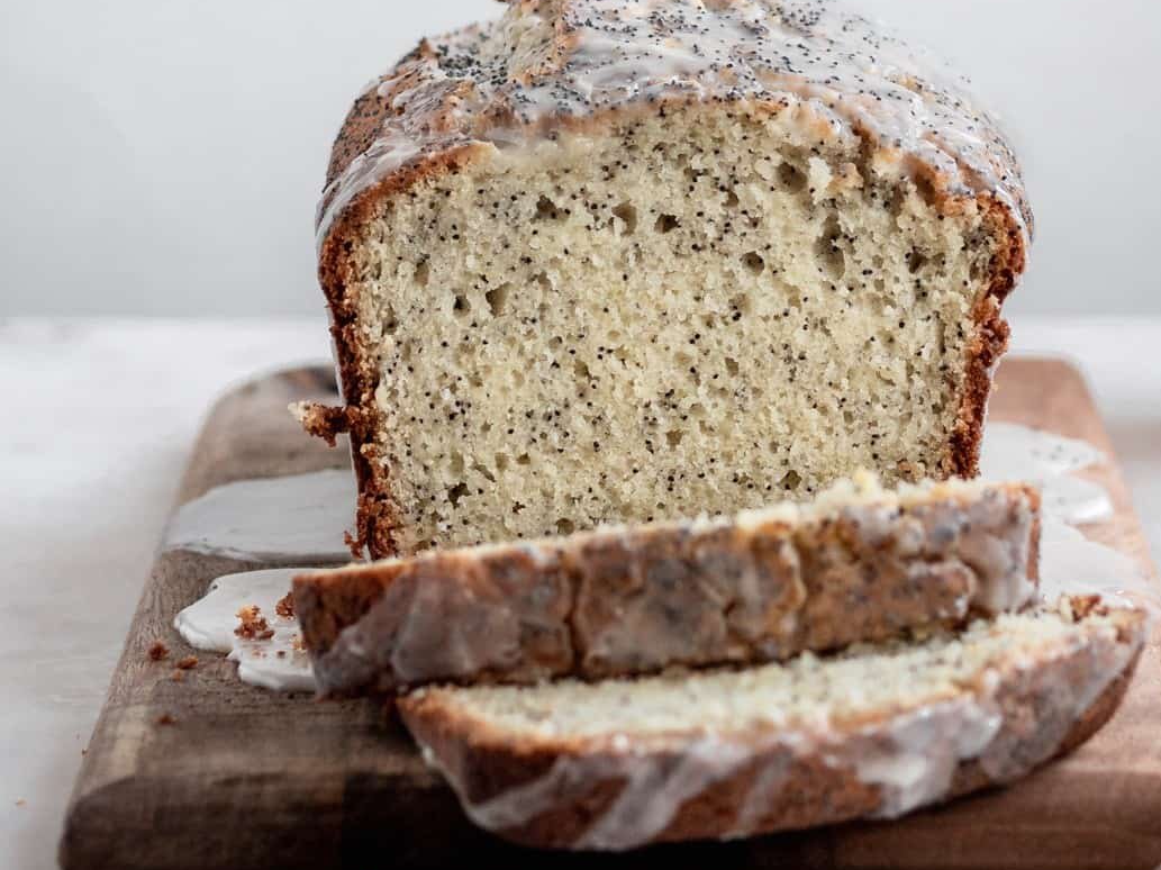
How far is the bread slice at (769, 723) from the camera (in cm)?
67.7
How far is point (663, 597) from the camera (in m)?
0.703
